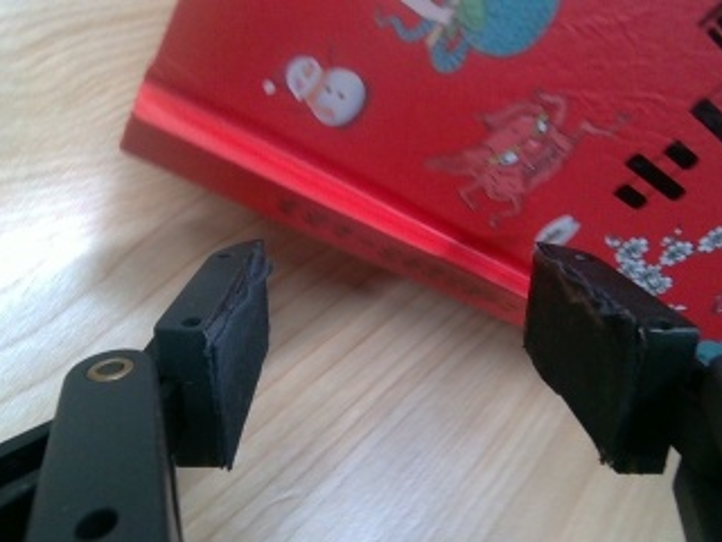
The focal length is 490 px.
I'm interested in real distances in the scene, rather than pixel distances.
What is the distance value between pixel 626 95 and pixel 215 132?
0.267 ft

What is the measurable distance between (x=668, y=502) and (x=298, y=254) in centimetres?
17.1

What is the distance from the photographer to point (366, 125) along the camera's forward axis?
0.335ft

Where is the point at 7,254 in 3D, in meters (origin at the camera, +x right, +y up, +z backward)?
(-0.072, 0.003, -0.097)

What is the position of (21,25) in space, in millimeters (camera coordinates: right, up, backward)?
(-81, 58, -114)

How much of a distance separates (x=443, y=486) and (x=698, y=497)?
0.268 feet

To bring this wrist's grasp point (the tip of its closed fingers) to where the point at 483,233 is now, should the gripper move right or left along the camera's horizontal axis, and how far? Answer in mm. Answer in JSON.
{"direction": "right", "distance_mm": 20}

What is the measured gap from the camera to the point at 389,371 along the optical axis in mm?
139

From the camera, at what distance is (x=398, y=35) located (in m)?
0.092

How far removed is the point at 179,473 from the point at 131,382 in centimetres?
5.0

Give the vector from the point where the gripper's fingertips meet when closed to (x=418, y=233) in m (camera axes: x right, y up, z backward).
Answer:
(0.006, 0.010, -0.001)

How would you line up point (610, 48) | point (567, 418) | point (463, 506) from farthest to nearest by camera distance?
point (567, 418), point (463, 506), point (610, 48)

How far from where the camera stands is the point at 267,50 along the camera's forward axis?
92mm

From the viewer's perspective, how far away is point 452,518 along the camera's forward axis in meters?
0.134

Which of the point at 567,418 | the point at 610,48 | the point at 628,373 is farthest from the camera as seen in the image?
the point at 567,418

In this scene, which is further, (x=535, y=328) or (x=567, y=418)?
(x=567, y=418)

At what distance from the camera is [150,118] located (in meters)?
0.080

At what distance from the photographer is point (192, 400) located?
0.069 m

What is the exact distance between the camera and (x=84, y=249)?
105mm

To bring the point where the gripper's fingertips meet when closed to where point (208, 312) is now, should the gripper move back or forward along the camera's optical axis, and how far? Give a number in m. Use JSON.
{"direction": "back", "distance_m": 0.041}

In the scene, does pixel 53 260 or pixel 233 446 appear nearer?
pixel 233 446

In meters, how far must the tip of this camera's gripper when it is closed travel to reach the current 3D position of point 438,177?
0.025

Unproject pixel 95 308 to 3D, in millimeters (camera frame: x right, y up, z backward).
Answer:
(-57, -8, -103)

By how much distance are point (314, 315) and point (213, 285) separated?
0.054m

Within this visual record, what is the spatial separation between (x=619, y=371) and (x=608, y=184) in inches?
2.00

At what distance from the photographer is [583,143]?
4.15 inches

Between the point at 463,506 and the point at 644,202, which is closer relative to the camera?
the point at 644,202
